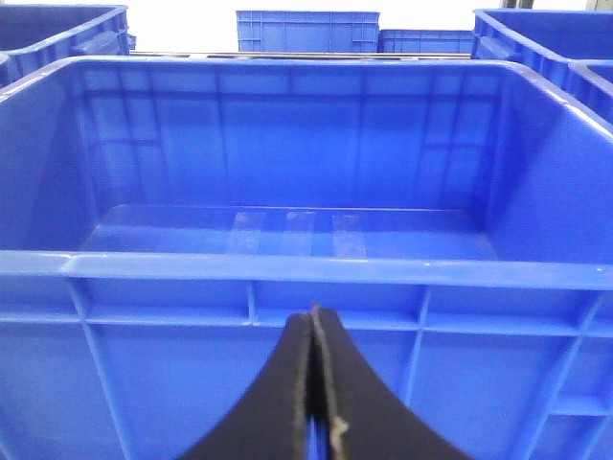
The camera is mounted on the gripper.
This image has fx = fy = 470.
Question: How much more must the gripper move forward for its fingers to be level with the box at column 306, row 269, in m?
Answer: Roughly 0.054 m ahead of the tips.

